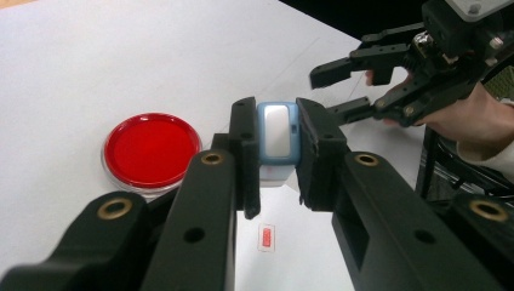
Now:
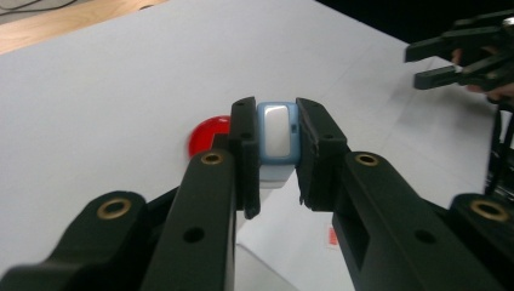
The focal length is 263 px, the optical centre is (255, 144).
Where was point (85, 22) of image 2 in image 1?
out of view
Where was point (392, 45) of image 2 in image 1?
[336, 37]
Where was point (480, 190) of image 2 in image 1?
[414, 179]
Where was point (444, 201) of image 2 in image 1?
hidden
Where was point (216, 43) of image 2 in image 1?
[150, 34]
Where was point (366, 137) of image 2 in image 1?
hidden
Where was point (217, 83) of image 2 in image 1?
[148, 77]
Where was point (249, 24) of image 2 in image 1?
[189, 15]
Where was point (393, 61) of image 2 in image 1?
[338, 54]
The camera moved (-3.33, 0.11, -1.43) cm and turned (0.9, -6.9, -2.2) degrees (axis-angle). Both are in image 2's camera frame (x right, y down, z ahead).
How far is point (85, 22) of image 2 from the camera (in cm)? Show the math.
In image 1: out of view, so can't triangulate
Depth by eye ~ 37.6 cm
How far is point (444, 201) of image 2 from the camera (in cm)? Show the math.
In image 1: hidden, so can't triangulate
Depth by eye ~ 25.9 cm
